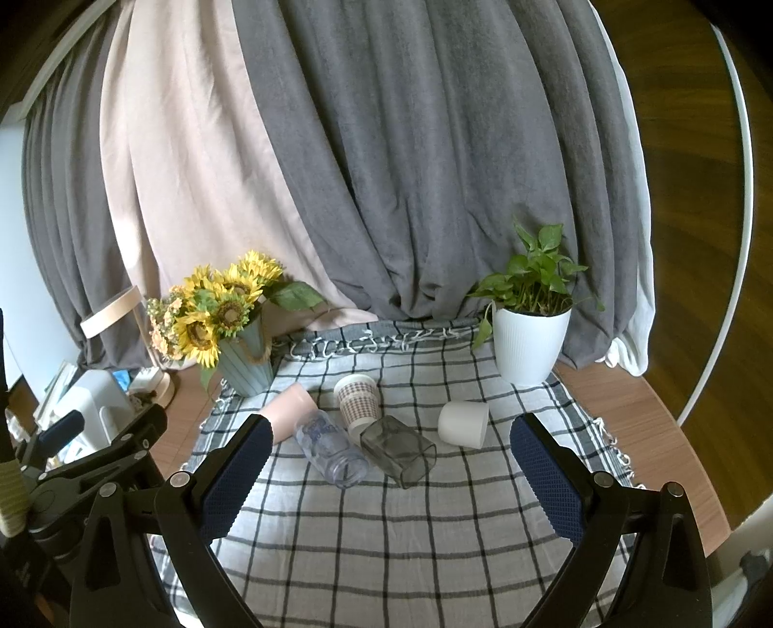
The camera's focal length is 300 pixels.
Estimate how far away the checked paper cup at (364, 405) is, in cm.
47.6
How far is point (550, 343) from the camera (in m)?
0.43
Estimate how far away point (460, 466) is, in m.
0.38
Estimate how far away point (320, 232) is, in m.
0.56
